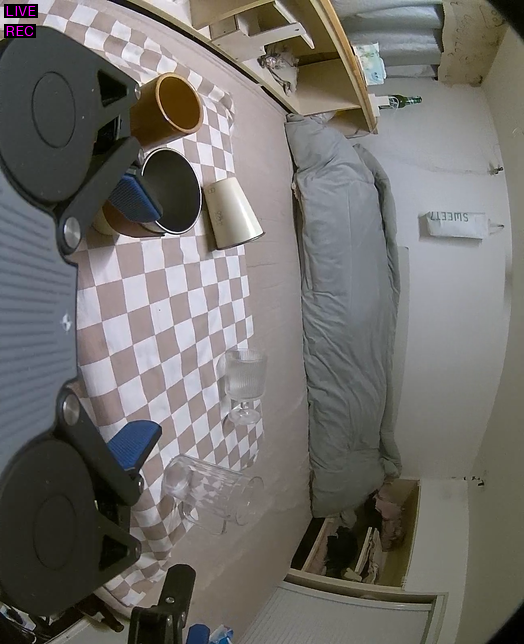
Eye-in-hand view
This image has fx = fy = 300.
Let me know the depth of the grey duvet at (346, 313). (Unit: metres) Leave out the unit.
1.117

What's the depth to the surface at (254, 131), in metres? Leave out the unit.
0.729

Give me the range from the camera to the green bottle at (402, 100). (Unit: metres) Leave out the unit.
0.951

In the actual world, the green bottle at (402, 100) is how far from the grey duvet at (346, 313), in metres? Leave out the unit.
1.082

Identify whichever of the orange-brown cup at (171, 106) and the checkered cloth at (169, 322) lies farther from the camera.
checkered cloth

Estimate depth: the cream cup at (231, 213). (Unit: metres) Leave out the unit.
0.444

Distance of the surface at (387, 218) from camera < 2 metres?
yes

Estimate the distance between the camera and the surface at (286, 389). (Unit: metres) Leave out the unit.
1.024

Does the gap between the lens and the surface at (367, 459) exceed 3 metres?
no

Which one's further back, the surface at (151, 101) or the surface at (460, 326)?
surface at (460, 326)

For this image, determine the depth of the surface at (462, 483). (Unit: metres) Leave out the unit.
1.258

